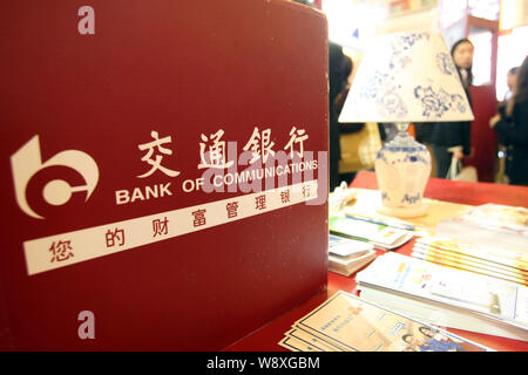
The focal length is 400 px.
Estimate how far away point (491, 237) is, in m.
0.916
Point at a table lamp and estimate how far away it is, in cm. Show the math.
Pixel: (403, 102)
Endpoints: (398, 215), (410, 32)
Size in pixels = √((410 − 398)² + (215 − 32)²) = 183 px
Physical size ≈ 48.9 cm
Distance from the camera = focal length × physical size / size in pixels = 400 × 48.9 / 183 = 106.9 cm
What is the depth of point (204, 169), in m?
0.548
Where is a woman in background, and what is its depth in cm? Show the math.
Pixel: (454, 131)
Endpoints: (444, 177), (467, 39)
Size in pixels = √((467 − 444)² + (177 − 39)²) = 140 px
Physical size ≈ 86.5 cm
Distance from the camera = focal length × physical size / size in pixels = 400 × 86.5 / 140 = 247.1 cm
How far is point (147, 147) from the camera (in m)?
0.497
